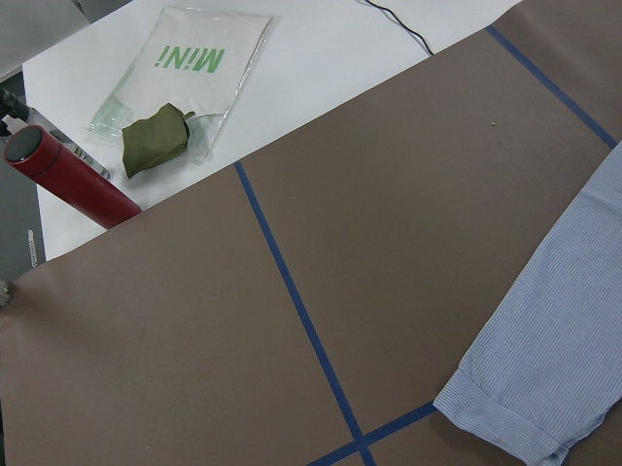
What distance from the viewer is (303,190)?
1.947 feet

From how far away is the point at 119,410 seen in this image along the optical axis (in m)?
0.528

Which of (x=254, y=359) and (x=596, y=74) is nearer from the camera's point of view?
(x=254, y=359)

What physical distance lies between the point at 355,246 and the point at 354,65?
16.20 inches

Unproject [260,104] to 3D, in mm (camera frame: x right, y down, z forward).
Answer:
(-92, -239, 821)

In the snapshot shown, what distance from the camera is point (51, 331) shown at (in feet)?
1.969

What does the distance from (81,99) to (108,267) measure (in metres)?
0.521

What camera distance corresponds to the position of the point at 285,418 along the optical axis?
1.562 ft

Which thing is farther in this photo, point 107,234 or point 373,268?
point 107,234

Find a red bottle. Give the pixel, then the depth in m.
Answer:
[58, 180], 0.624 m

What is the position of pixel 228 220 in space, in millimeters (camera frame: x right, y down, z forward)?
(-110, -20, 604)

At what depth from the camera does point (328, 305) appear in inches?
20.39

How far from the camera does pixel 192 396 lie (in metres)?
0.513

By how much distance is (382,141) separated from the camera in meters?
0.594

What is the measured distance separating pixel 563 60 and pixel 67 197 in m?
0.699

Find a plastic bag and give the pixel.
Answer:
(186,72)

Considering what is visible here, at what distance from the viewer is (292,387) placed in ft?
1.602

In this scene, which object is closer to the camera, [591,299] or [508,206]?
[591,299]

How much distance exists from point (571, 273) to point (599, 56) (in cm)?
29.7
